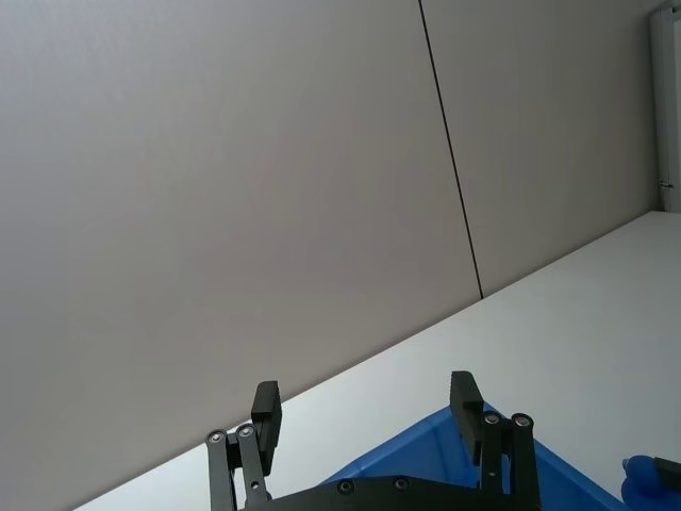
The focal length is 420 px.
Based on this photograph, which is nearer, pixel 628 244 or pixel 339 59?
pixel 339 59

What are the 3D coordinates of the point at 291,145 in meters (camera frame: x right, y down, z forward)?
(-0.064, -0.129, 0.521)

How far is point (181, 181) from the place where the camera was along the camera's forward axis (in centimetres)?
47.8

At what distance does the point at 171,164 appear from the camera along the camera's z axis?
1.546ft

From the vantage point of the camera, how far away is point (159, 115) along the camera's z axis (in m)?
0.458

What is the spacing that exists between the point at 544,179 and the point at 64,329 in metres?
0.710

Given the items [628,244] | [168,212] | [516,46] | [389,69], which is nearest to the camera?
[168,212]

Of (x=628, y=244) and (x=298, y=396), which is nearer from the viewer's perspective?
(x=298, y=396)

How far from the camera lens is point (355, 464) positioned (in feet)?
1.095

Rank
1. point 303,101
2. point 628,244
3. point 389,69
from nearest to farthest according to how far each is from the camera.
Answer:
1. point 303,101
2. point 389,69
3. point 628,244

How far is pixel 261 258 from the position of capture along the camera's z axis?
0.529m

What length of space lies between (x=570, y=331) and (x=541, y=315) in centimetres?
5.2

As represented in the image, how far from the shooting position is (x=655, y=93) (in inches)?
28.92

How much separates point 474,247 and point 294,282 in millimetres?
297

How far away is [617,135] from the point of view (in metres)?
0.734

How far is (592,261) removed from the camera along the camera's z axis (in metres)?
0.686

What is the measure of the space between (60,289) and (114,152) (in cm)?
15.7

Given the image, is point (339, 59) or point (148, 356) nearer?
point (148, 356)

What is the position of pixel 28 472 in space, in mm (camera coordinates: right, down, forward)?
(-348, 247, 460)

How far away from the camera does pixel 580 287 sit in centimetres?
62.3

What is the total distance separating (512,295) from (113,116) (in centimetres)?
59.0

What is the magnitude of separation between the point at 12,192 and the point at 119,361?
211 millimetres

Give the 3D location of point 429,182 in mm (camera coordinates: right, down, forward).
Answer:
(126, -97, 609)
